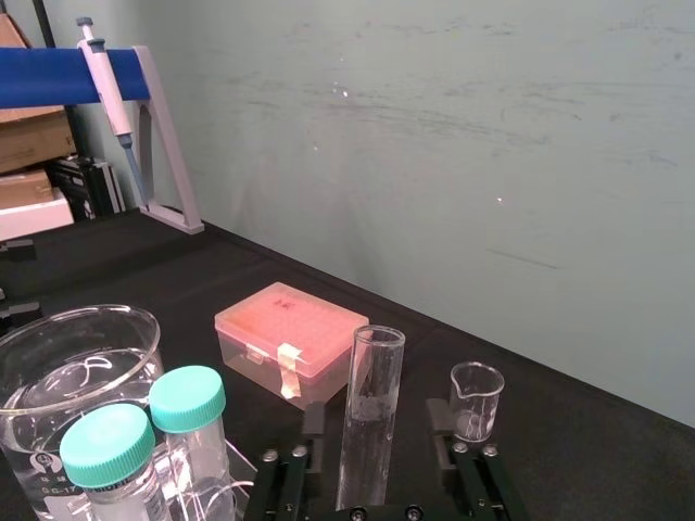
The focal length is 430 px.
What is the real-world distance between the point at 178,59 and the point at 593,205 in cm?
103.6

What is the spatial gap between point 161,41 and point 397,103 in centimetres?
76.7

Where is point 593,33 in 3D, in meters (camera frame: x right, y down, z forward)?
(0.296, -0.288, 0.519)

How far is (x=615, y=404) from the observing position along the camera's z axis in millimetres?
362

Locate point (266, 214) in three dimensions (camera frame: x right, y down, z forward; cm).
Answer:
(-21.8, -13.6, 109.7)

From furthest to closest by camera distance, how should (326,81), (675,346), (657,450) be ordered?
(326,81), (675,346), (657,450)

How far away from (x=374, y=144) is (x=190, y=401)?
0.675 m

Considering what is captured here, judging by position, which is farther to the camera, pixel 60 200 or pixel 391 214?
pixel 60 200

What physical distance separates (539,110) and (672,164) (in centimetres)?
17.7

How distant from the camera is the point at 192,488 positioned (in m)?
0.215

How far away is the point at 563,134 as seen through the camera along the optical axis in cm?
58.0

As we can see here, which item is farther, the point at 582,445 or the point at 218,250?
the point at 218,250

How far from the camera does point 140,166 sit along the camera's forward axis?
719 mm

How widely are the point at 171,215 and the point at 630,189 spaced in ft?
2.295

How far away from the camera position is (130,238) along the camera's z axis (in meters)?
0.681

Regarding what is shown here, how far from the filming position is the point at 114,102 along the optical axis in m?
0.566

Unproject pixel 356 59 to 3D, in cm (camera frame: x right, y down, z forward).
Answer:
(0.9, -36.9, 75.3)

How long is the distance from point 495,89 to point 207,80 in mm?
740

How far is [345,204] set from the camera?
2.952 ft

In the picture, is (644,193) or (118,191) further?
(118,191)

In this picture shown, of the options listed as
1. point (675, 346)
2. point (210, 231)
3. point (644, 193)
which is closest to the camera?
point (644, 193)

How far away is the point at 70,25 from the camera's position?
56.37 inches

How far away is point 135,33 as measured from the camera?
1186 millimetres
